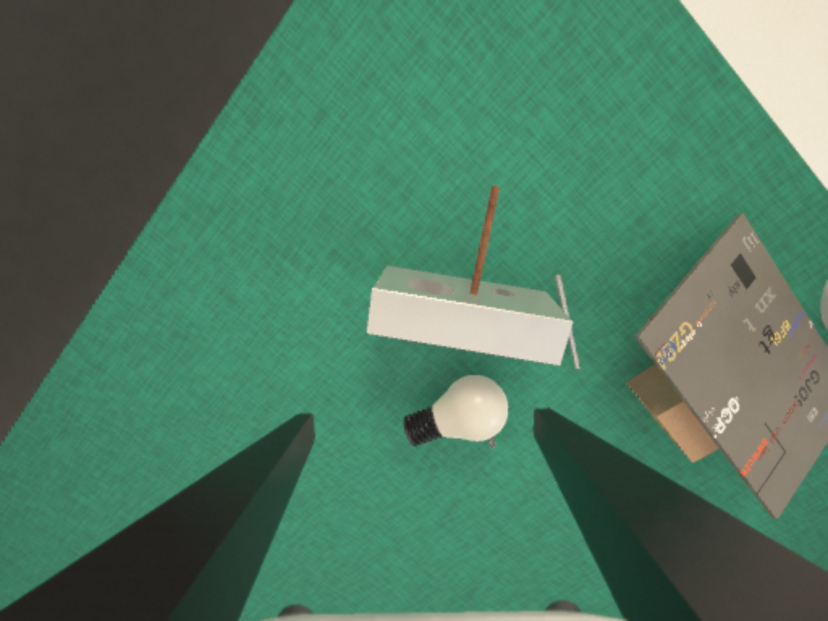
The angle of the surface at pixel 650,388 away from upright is 0°.
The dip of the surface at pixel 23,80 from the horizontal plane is 90°.
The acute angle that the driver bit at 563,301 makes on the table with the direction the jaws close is 74°.
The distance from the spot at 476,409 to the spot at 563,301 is 4.1 in.
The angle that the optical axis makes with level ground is 71°.
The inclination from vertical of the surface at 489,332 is 90°.
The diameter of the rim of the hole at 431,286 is 1.2 in.
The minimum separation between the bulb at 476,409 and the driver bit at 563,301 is 2.4 in.
